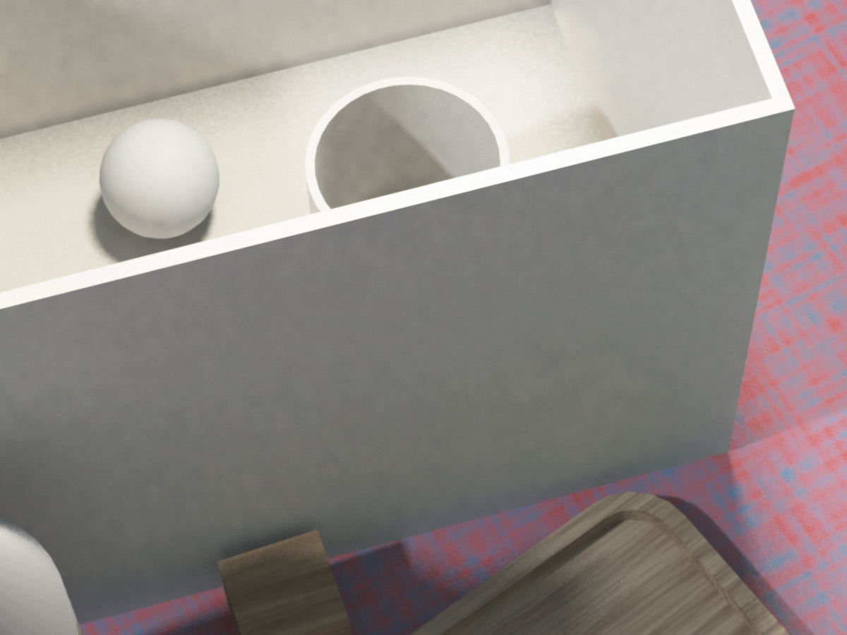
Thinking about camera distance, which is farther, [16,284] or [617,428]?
[16,284]

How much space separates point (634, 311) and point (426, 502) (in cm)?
12.0

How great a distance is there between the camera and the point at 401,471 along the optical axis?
846 millimetres

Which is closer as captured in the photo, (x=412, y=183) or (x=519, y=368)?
(x=519, y=368)

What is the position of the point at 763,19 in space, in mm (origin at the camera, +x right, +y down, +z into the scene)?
(129, -113, 991)

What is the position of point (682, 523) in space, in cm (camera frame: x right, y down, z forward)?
(8.7, 6.9, 88.1)

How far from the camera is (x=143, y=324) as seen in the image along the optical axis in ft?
2.350

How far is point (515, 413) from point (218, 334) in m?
0.134

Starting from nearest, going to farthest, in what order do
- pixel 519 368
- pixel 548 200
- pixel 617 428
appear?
pixel 548 200
pixel 519 368
pixel 617 428

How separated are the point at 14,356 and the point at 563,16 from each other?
13.10 inches

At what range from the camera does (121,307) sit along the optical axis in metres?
0.704

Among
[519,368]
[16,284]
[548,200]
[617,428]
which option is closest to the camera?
[548,200]

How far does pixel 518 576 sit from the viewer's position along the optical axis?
2.865ft

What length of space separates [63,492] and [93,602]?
87 millimetres

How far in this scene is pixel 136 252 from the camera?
945 millimetres

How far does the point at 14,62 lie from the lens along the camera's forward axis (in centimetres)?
93.0

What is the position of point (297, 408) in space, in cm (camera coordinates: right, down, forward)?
(-3.8, 2.7, 78.6)

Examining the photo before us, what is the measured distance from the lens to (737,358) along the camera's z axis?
33.12 inches

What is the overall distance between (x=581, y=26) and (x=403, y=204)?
0.265 metres

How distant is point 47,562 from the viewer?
2.398ft

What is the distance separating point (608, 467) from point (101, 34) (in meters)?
0.237

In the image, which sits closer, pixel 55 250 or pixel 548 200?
pixel 548 200

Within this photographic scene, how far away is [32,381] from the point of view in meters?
0.726
